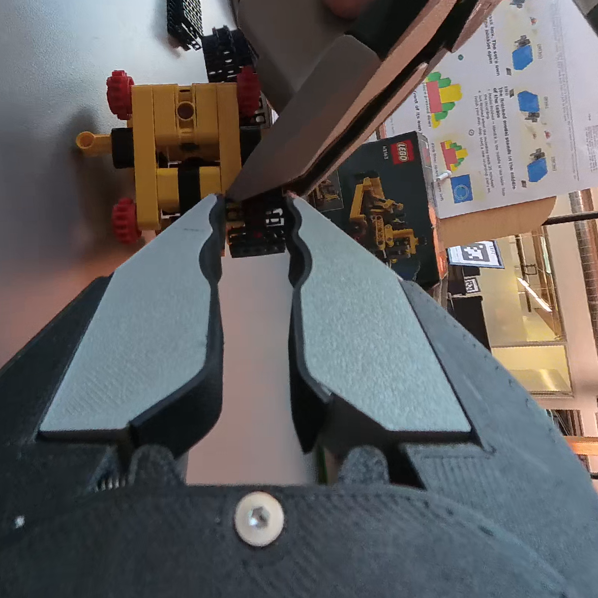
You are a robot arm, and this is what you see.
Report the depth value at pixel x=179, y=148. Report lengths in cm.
14.8 cm.
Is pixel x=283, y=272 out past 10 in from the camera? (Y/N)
Y
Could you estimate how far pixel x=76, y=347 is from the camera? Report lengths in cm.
Looks like 7.6 cm.
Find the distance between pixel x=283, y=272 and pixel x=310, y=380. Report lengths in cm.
Best guess: 27.9 cm.
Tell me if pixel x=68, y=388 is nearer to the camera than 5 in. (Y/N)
Y
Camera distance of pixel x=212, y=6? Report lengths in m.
The camera is 0.264 m from pixel x=212, y=6.
